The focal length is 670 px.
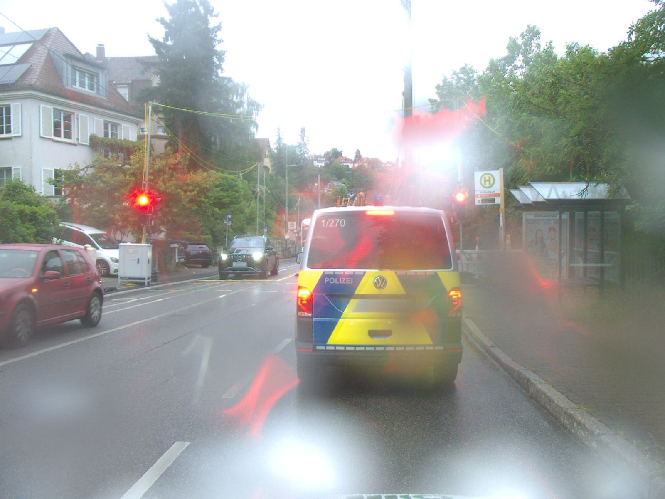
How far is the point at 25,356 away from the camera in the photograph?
9.13m

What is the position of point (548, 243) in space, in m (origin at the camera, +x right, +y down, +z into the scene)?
(6.12, -0.16, 18.79)

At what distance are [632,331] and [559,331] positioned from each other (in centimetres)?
120

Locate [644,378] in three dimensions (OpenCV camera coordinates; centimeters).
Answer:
(331, 131, 698)

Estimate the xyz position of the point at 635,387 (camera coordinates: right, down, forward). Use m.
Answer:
(3.01, 1.31, 6.53)

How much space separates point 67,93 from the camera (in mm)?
36328

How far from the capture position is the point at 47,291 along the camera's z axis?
10446 millimetres

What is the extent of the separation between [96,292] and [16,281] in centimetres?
208

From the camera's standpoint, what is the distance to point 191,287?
22517 millimetres

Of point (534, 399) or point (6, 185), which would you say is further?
point (6, 185)

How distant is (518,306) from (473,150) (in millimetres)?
19649

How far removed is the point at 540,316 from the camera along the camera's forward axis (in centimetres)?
1317

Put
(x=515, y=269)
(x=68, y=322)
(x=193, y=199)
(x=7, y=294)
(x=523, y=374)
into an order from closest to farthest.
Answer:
1. (x=523, y=374)
2. (x=7, y=294)
3. (x=68, y=322)
4. (x=515, y=269)
5. (x=193, y=199)

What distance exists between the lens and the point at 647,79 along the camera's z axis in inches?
475

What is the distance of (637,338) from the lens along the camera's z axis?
400 inches

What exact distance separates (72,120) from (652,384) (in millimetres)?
35845

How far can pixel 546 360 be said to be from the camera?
333 inches

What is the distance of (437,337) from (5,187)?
29.7 meters

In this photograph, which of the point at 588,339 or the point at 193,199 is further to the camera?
the point at 193,199

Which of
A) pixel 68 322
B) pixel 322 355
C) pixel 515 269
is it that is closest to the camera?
pixel 322 355

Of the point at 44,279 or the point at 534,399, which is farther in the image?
the point at 44,279

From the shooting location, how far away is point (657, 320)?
36.2 ft

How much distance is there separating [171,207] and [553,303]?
1830 centimetres
